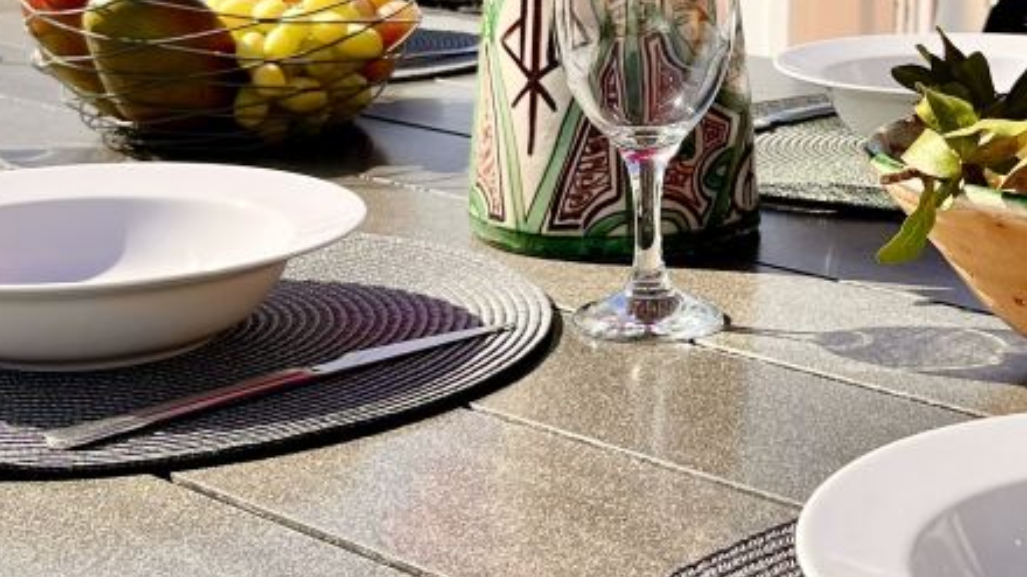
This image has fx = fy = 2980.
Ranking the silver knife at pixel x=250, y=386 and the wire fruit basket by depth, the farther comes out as the wire fruit basket.
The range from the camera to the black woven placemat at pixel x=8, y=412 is 119 cm.
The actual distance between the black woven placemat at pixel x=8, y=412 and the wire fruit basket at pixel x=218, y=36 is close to 50 cm.
